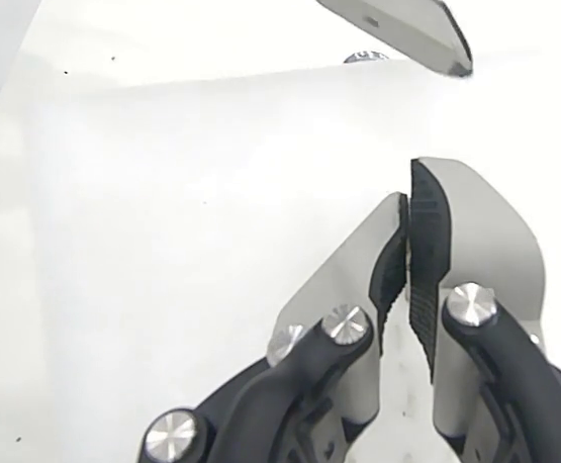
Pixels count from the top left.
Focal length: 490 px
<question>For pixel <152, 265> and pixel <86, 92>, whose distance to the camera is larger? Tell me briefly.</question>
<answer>Pixel <86, 92> is further away.</answer>
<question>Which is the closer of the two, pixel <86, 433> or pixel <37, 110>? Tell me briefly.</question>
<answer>The closer one is pixel <86, 433>.</answer>
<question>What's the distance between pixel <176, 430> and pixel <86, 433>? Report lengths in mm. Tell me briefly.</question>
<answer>184 mm or so.</answer>
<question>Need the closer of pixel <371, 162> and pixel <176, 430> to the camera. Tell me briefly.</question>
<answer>That would be pixel <176, 430>.</answer>
